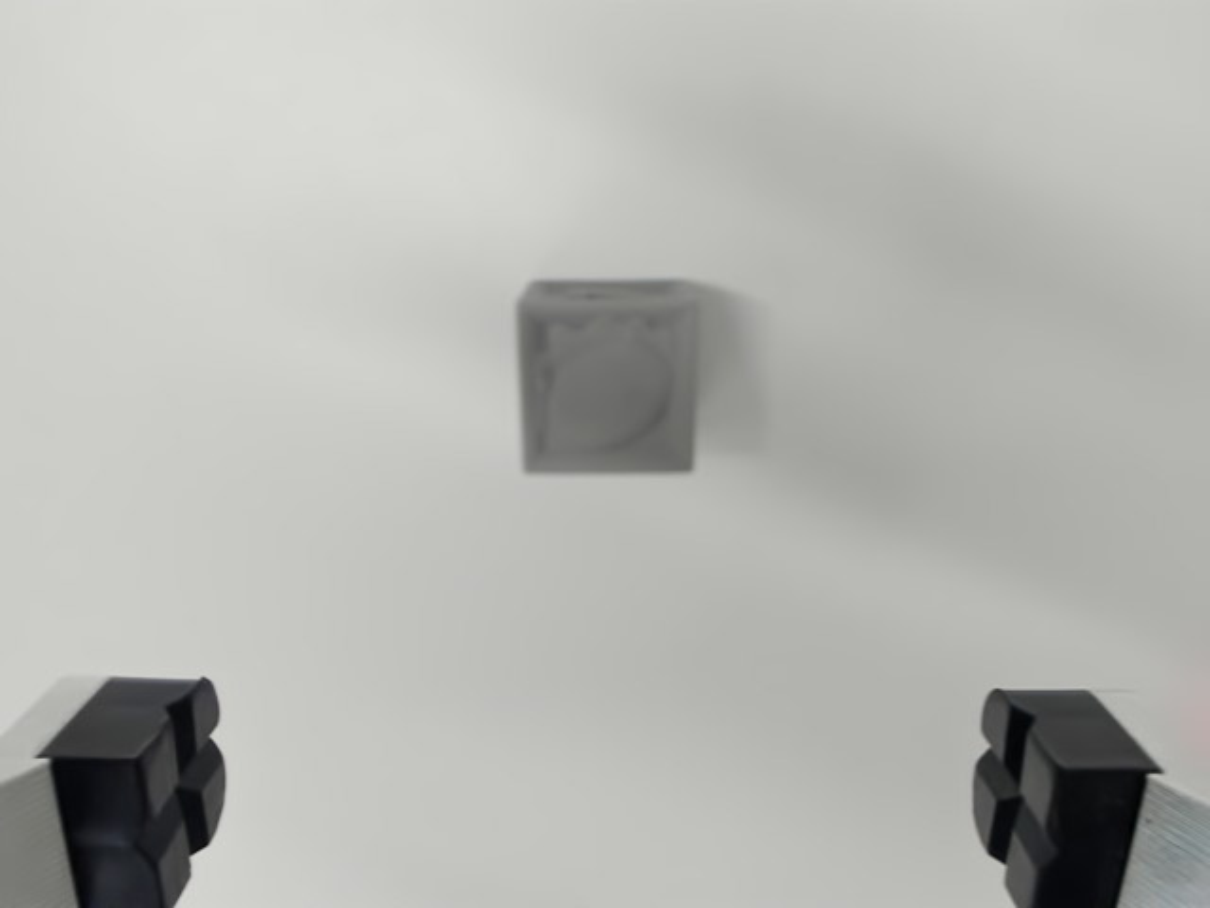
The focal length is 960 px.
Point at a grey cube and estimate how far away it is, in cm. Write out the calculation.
Position in the image: (607, 345)
Endpoints: (522, 376), (694, 376)
Size in pixels = 694 - 522 = 172 px
Actual size: about 5.2 cm
Distance from the camera = focal length * actual size / size in pixels = 960 * 5.2 / 172 = 29.0 cm
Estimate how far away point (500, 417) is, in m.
0.35
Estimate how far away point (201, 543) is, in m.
0.36
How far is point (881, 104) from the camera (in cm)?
31.7
